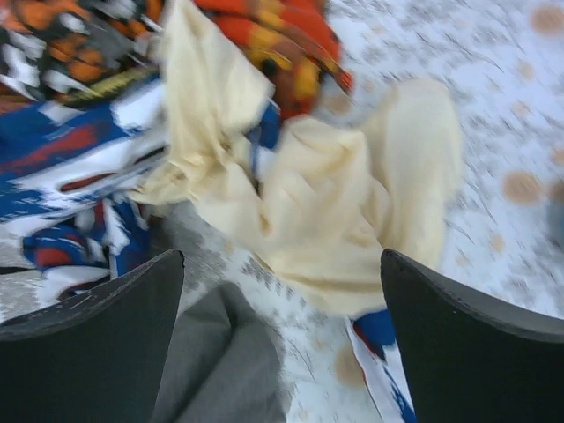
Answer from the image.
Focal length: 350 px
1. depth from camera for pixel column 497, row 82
Around 39.5 cm
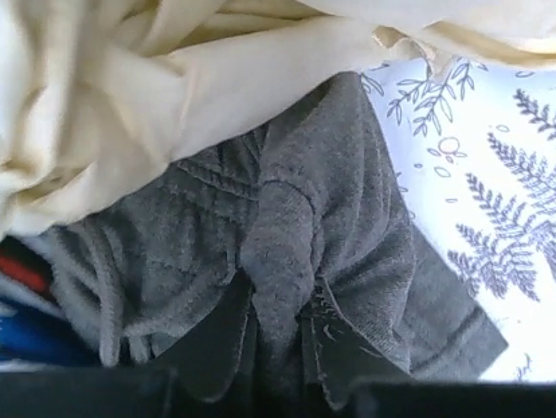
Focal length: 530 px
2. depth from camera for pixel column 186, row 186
Around 16.3 cm
